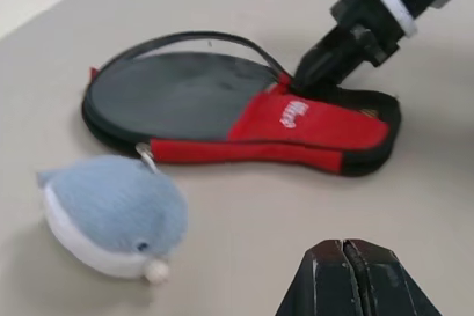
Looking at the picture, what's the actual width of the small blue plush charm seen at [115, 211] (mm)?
66 mm

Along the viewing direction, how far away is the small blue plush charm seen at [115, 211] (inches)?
9.0 in

